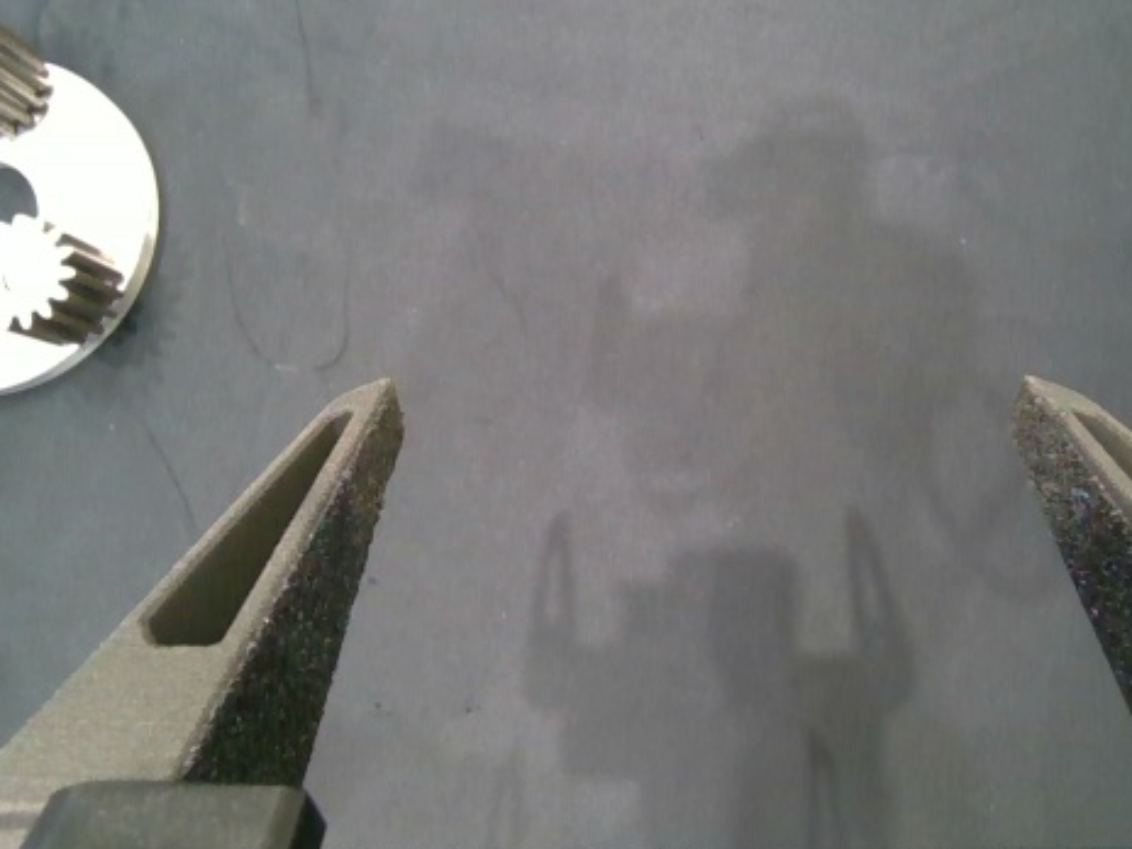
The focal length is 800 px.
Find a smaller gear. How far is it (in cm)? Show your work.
Location: (40, 279)
Endpoints: (13, 331), (66, 235)
Apparent size = sqrt((66 - 13)^2 + (331 - 235)^2) = 110 px
Physical size ≈ 3.9 cm
Distance = focal length * physical size / apparent size = 800 * 3.9 / 110 = 28.4 cm
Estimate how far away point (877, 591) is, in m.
0.277
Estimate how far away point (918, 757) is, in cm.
26.9
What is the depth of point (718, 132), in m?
0.304
